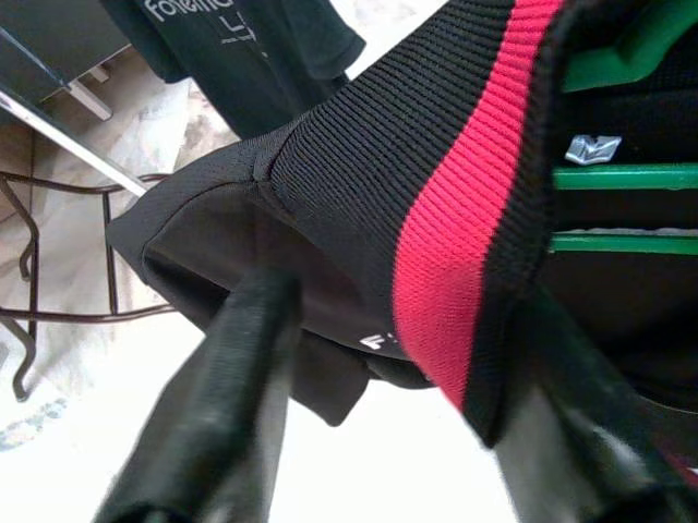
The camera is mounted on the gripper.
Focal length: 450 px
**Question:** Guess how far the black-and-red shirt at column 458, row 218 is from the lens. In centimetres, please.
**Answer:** It's 6.5 cm away.

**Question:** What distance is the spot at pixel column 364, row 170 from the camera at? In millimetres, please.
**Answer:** I'd say 79 mm.

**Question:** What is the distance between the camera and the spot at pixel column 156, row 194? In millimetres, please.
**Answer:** Approximately 151 mm.

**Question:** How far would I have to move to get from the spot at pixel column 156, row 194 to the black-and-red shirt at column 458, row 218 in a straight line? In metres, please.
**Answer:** The distance is about 0.120 m.

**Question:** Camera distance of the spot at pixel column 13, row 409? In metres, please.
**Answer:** About 1.159 m from the camera.

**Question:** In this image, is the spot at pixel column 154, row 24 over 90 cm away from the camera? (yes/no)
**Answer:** No.

